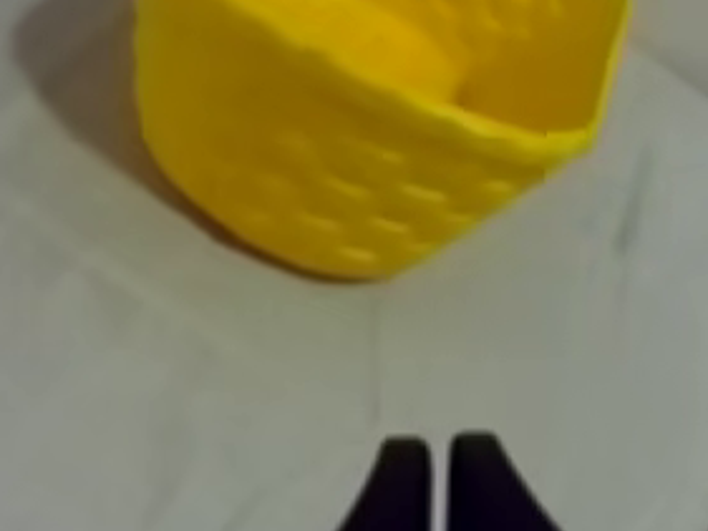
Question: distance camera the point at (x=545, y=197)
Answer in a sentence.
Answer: In camera coordinates, the point at (x=545, y=197) has a depth of 51.6 cm.

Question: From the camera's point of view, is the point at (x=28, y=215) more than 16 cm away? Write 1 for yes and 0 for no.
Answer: 1

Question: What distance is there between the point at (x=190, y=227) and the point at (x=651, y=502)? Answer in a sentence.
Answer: A straight line from the point at (x=190, y=227) to the point at (x=651, y=502) would be 23.5 cm long.

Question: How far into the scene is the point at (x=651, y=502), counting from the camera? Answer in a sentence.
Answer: Measured from the camera, the point at (x=651, y=502) is 41.2 cm away.

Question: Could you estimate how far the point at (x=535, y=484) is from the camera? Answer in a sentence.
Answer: The point at (x=535, y=484) is at a depth of 39.3 cm.

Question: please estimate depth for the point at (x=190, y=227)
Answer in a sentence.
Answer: The point at (x=190, y=227) is at a depth of 40.3 cm.

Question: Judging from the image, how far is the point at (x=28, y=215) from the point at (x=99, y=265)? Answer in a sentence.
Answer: The direct distance between the point at (x=28, y=215) and the point at (x=99, y=265) works out to 3.6 cm.

